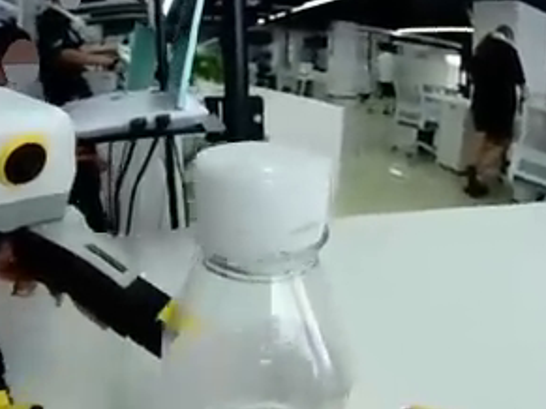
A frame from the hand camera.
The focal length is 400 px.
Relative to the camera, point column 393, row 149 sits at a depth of 452 centimeters.
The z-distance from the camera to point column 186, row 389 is 9 centimeters.
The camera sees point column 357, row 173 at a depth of 353 centimeters.
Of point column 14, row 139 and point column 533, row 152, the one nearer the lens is point column 14, row 139.
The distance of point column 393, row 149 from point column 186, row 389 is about 471 centimeters.
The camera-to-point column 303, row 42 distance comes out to 507 centimeters.
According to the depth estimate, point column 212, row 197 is 9 centimeters from the camera.
